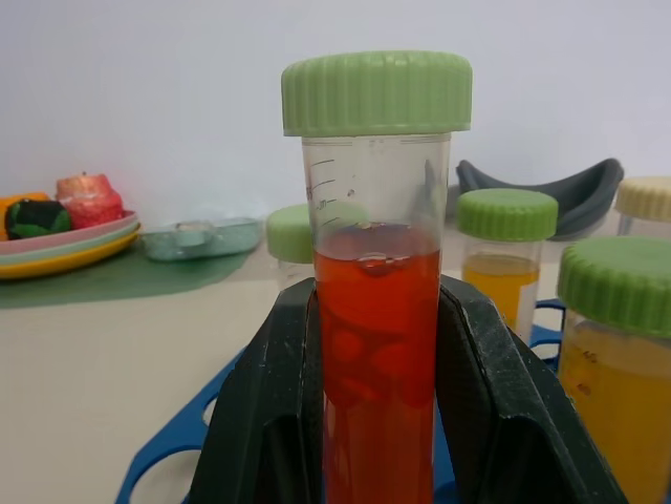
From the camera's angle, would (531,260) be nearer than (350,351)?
No

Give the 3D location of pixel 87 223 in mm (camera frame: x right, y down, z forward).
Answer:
(-302, -36, 500)

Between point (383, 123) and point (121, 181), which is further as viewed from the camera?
point (121, 181)

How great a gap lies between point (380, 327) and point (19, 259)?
0.460m

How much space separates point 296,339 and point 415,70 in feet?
0.152

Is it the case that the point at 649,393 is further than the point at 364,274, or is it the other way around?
the point at 649,393

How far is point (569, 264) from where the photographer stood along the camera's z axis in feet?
0.320

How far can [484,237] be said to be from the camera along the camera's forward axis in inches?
5.89

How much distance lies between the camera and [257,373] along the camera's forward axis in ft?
0.207

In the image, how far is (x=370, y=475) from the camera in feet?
0.289

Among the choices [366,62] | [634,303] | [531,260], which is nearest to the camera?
[366,62]

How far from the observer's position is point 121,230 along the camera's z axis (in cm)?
48.1

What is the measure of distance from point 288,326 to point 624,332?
0.076 m

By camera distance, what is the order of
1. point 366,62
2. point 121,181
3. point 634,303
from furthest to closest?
point 121,181
point 634,303
point 366,62

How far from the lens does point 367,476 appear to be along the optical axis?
0.088 meters

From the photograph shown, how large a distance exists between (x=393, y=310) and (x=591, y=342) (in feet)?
0.192

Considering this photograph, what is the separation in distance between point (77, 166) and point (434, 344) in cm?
59.8

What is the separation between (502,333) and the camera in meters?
0.068

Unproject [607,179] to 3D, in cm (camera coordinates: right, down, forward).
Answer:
(29.5, -8.0, 44.7)

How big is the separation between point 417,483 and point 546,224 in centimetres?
9.8

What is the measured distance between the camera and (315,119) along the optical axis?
67 millimetres

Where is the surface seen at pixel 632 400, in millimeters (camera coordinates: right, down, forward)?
(71, 35, 98)

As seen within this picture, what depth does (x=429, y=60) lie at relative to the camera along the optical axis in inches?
2.48
